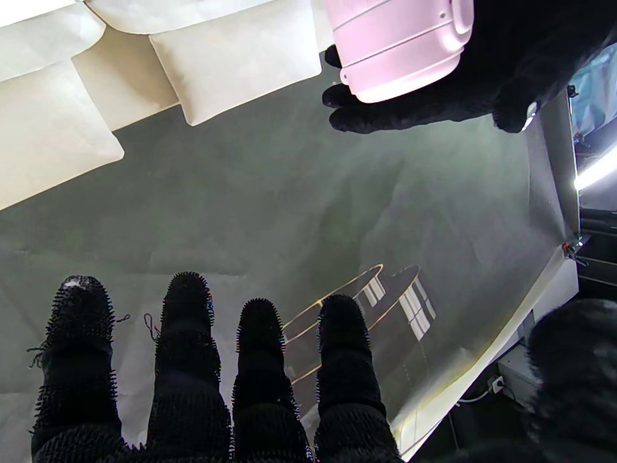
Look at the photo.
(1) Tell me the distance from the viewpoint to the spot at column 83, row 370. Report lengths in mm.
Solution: Estimated at 84 millimeters.
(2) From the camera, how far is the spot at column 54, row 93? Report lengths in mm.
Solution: Maybe 448 millimeters.
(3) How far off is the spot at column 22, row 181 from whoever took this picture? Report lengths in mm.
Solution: 428 millimeters or so.
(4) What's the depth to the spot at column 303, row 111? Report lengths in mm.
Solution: 721 millimeters.
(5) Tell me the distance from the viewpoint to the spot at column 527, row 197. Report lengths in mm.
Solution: It's 1244 millimeters away.
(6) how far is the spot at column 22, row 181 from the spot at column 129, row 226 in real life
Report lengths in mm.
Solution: Somewhere around 152 millimeters.
